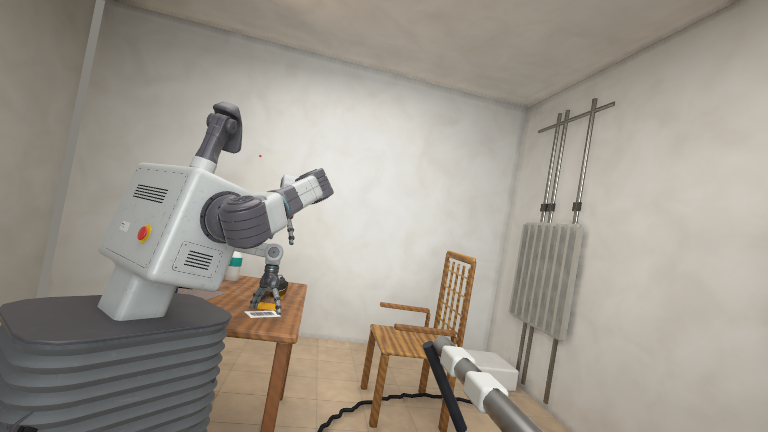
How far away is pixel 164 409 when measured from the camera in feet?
2.688

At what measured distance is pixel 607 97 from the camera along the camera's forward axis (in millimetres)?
2578

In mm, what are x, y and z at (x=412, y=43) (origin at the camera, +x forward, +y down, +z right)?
(2788, -1407, 232)

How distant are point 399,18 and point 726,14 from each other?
6.191 ft

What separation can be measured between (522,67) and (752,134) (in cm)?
160.5

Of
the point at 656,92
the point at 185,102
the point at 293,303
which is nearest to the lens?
the point at 293,303

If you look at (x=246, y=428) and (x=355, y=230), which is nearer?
(x=246, y=428)

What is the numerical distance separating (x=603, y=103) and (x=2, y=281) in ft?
15.487

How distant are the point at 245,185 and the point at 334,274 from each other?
1.174 meters

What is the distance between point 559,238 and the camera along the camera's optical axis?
2728 mm

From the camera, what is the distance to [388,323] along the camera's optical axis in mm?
3407

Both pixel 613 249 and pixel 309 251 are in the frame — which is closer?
pixel 613 249

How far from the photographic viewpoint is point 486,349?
359.5 centimetres

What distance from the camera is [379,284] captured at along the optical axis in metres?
3.387

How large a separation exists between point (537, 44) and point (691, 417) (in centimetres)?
242.4

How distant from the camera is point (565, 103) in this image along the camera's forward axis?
304.7 cm

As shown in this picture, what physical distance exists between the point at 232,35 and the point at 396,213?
7.334ft

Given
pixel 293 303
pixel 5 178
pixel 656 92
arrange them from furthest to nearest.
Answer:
pixel 5 178, pixel 656 92, pixel 293 303

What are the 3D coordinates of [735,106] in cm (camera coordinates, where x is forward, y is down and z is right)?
(173.3, -55.5, 178.2)

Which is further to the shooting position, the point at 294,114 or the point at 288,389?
the point at 294,114

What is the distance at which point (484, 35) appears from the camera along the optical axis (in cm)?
250.8

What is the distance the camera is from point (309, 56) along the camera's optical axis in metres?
3.248

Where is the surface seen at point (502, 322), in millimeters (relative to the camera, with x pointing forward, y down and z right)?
(3397, 1059, 1178)
